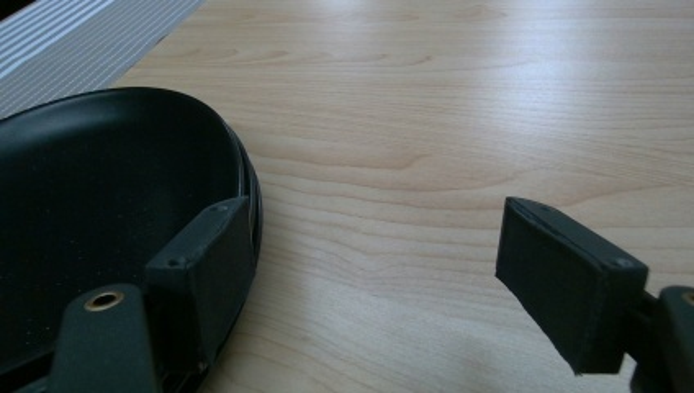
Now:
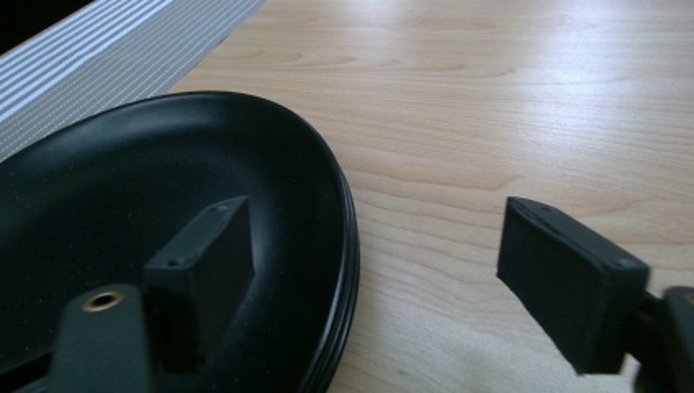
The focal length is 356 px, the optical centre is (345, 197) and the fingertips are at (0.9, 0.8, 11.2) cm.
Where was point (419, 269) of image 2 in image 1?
[328, 245]
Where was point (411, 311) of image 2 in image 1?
[317, 283]
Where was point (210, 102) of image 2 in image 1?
[131, 99]
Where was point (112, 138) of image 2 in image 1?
[31, 136]
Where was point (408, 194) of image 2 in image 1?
[324, 177]
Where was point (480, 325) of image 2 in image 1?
[377, 290]
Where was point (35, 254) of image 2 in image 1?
out of view
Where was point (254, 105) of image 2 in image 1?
[173, 100]
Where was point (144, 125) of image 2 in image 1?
[66, 123]
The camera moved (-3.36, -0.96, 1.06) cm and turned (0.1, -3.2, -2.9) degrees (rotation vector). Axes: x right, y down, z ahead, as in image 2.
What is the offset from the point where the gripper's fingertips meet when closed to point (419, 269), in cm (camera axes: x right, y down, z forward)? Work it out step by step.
Match in image 1: (328, 245)
Lens distortion: small
Corrected for the turn = (328, 245) rotated by (-0.1, 3.2, 2.9) degrees = (345, 245)
Shift in x = 345 - 419 = -74 px
Pixels from centre = 345 - 345 = 0 px
Depth = (focal length × move right - pixels from centre × move ahead) / shift = (356 × (-3.36) - 0 × 1.06) / (-74) = (-1196.16 - 0) / (-74) = -1196.16 / (-74) = 16.2 cm
Right of the camera = (x - centre x) × depth / focal length = (419 - 345) × 16.2 / 356 = 3.4 cm
Down from the camera = (y - centre y) × depth / focal length = (269 - 197) × 16.2 / 356 = 3.3 cm
From the fingertips = (right, down, depth) - fingertips = (3.4, 3.3, 16.2) - (0.9, 0.8, 11.2) = (2.5, 2.5, 5.0) cm
Between the fingers? no
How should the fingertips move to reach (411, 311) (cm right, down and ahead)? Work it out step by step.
Match in image 1: (317, 283)
Lens distortion: small
Corrected for the turn = (317, 283) rotated by (-0.1, 3.2, 2.9) degrees = (333, 282)
Shift in x = 333 - 411 = -78 px
Pixels from centre = 333 - 345 = -12 px
Depth = (focal length × move right - pixels from centre × move ahead) / shift = (356 × (-3.36) - (-12) × 1.06) / (-78) = (-1196.16 - (-12.72)) / (-78) = -1183.44 / (-78) = 15.2 cm
Right of the camera = (x - centre x) × depth / focal length = (411 - 345) × 15.2 / 356 = 2.8 cm
Down from the camera = (y - centre y) × depth / focal length = (311 - 197) × 15.2 / 356 = 4.9 cm
From the fingertips = (right, down, depth) - fingertips = (2.8, 4.9, 15.2) - (0.9, 0.8, 11.2) = (1.9, 4.1, 4.0) cm
Between the fingers? no
